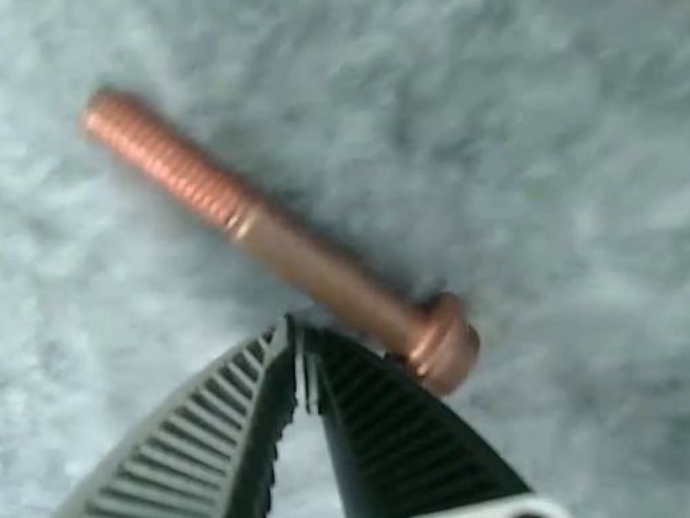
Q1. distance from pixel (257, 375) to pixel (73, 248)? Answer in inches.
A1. 1.8

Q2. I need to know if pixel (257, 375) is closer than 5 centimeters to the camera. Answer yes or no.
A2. No

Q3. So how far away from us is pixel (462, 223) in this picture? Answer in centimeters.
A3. 11.9

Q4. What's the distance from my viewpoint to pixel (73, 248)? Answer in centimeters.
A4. 12.2

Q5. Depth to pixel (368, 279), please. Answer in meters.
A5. 0.121

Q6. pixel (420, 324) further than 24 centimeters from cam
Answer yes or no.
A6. No

